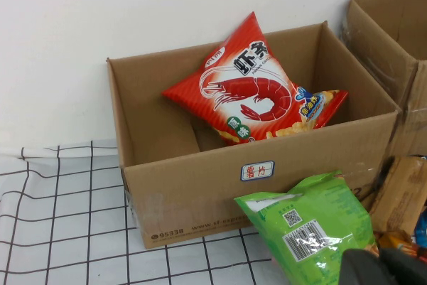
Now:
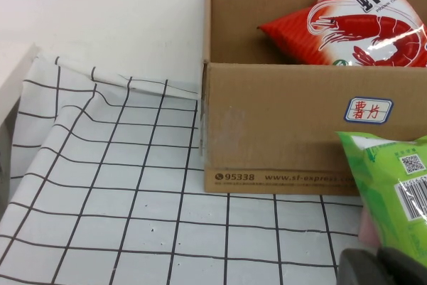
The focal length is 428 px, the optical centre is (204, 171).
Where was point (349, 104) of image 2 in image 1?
[242, 170]
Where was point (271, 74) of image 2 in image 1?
[175, 165]
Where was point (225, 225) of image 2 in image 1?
[168, 277]
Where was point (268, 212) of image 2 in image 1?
[200, 255]
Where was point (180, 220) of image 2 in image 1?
[130, 282]
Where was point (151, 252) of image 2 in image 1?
out of view
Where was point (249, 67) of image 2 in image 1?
[157, 164]
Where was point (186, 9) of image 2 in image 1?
[94, 84]
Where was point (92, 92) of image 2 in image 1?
[26, 171]
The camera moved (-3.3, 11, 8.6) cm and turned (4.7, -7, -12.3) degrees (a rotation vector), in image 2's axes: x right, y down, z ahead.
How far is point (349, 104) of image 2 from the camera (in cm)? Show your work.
Same point in image 1: (242, 170)
Lens distortion: small
With the camera's turn undone = (242, 170) rotated by (-4.7, 7, 12.3) degrees = (291, 219)
Shift in y = 219 - 104 = 115 px
Pixels from centre = 219 - 171 = 48 px
Depth = (focal length · move down - pixels from centre · move ahead) / shift = (428 · 11 - 48 · 8.6) / 115 = (4708 - 412.8) / 115 = 4295.2 / 115 = 37.3 cm
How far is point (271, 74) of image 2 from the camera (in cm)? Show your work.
Same point in image 1: (175, 165)
Lens distortion: small
With the camera's turn undone = (175, 165) rotated by (-4.7, 7, 12.3) degrees = (225, 199)
Shift in y = 199 - 74 = 125 px
Pixels from centre = 199 - 171 = 28 px
Depth = (focal length · move down - pixels from centre · move ahead) / shift = (428 · 11 - 28 · 8.6) / 125 = (4708 - 240.8) / 125 = 4467.2 / 125 = 35.7 cm
